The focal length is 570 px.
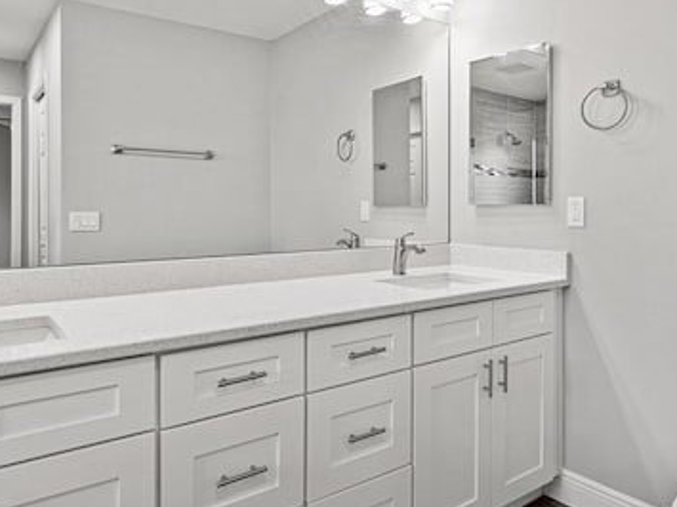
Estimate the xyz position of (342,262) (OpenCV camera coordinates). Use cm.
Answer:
(2, 3, 237)

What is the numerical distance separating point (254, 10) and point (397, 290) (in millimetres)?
1158

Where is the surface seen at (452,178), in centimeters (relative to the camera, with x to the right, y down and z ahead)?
(54, -36, 263)

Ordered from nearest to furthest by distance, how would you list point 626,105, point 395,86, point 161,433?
1. point 161,433
2. point 626,105
3. point 395,86

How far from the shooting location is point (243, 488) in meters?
1.41

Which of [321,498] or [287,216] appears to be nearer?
[321,498]

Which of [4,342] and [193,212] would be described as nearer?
[4,342]

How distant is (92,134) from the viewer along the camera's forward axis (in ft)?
5.80

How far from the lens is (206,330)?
4.30 ft

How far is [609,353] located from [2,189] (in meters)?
2.09

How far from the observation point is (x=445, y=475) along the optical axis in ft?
6.01

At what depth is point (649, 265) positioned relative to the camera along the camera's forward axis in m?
1.94

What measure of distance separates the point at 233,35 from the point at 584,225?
1491 mm

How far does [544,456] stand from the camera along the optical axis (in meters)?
2.18

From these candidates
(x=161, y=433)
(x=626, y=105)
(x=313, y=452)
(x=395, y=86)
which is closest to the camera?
(x=161, y=433)

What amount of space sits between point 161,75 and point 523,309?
151cm

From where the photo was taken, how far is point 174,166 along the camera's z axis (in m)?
1.93

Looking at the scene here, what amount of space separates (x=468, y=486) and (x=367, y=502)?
443mm

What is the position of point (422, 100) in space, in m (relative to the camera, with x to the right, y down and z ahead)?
(0.40, -0.73, 2.61)

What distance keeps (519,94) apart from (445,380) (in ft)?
4.05

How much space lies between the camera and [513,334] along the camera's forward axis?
6.65 ft

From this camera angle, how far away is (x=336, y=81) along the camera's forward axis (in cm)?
235

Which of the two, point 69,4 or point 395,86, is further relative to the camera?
point 395,86
